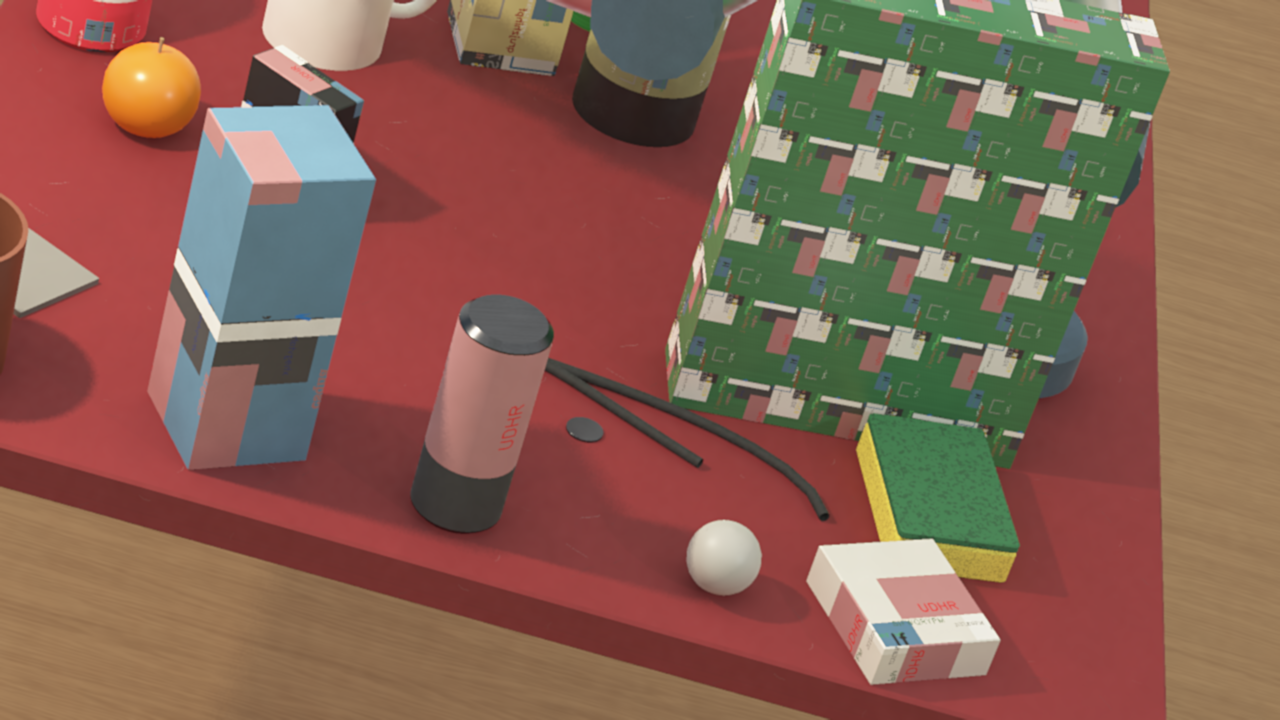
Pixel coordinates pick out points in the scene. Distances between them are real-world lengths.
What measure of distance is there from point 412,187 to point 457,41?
192 mm

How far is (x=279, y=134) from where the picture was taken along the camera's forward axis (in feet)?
5.834

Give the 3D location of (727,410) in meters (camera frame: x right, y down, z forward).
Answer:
(0.053, 0.031, 2.015)

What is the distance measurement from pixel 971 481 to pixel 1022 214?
164mm

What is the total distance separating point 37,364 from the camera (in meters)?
1.884

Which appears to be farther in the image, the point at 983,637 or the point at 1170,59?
the point at 1170,59

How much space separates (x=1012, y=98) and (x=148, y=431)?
526mm

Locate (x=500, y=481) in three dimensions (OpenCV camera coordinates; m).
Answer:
(-0.078, 0.068, 1.840)

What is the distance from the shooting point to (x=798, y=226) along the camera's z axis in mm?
1939

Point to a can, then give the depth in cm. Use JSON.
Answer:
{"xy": [481, 413], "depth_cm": 180.5}

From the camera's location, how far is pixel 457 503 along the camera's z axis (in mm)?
1840

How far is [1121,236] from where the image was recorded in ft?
7.618

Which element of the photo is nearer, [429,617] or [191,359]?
[191,359]

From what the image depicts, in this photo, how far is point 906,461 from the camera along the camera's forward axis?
77.78 inches

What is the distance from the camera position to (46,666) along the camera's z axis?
9.316ft

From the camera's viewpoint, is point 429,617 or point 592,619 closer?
point 592,619

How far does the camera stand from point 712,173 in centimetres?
224.8

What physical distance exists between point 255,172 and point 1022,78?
44.9 centimetres
